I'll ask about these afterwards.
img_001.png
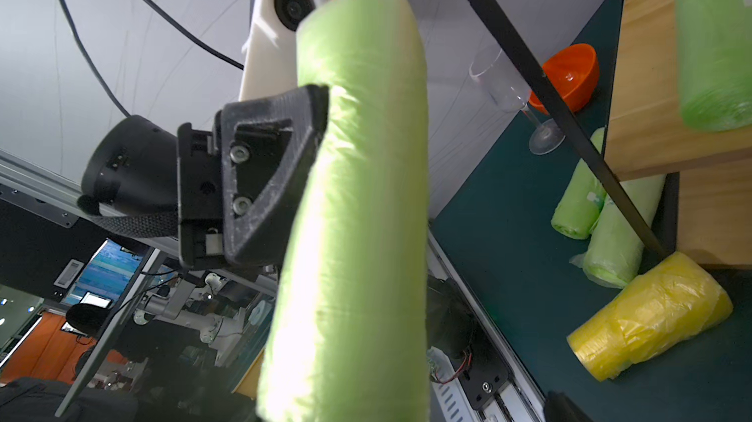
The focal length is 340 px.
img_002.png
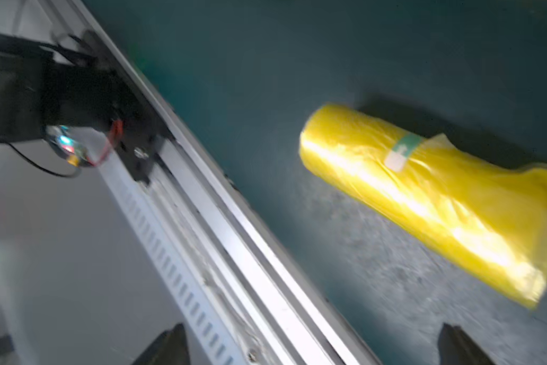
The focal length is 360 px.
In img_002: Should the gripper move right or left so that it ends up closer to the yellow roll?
Right

